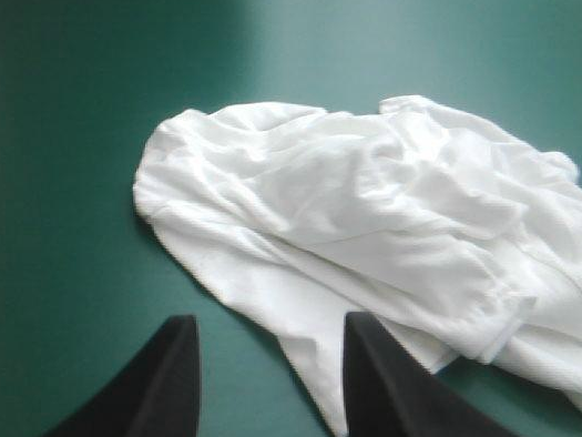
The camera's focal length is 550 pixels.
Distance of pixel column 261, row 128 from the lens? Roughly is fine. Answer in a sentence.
That's 433 millimetres.

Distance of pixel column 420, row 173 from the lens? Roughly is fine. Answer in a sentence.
That's 353 millimetres.

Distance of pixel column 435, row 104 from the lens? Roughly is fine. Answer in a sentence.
That's 456 millimetres.

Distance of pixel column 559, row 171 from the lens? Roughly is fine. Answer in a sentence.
That's 428 millimetres.

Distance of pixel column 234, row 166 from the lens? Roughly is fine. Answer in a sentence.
That's 392 millimetres.

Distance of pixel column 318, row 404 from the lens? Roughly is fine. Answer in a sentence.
That's 271 millimetres.

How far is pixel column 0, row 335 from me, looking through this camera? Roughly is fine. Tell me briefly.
279 millimetres, roughly.

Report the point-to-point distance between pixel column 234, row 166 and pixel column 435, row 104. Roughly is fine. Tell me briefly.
Straight line: 180 millimetres.

